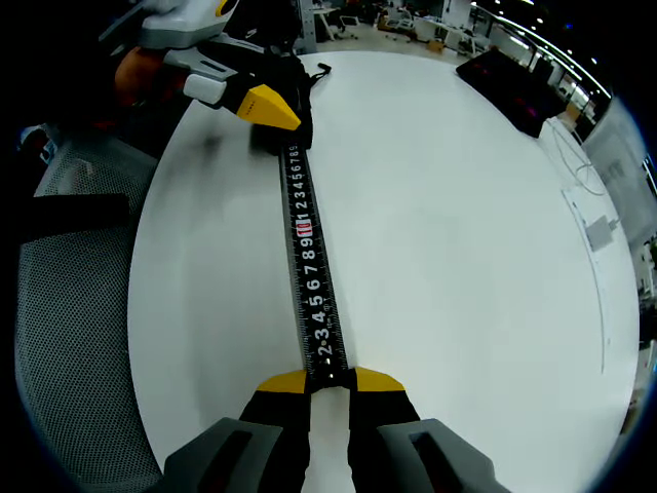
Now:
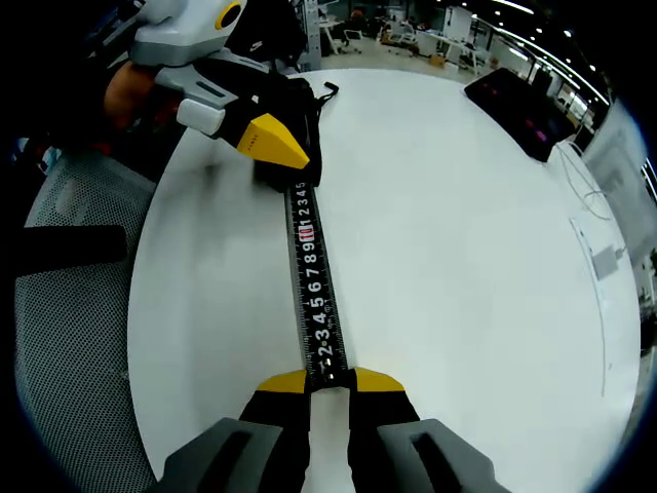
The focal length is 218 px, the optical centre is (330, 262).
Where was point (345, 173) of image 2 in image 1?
[336, 140]
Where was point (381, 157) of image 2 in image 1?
[370, 127]
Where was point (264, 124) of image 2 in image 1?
[260, 93]
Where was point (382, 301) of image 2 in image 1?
[369, 250]
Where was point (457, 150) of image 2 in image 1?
[445, 123]
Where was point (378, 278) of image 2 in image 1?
[365, 230]
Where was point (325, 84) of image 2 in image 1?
[319, 65]
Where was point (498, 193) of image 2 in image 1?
[486, 163]
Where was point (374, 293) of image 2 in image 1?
[361, 243]
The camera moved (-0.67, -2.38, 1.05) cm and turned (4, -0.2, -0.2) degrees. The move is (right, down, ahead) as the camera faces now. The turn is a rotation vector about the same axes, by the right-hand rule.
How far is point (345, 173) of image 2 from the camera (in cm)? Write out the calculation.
Match in image 1: (336, 140)
Lens distortion: too large to triangulate
Depth by eye ≈ 18.6 cm
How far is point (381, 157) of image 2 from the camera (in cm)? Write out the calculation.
Match in image 1: (370, 127)
Lens distortion: too large to triangulate
Depth by eye ≈ 19.4 cm
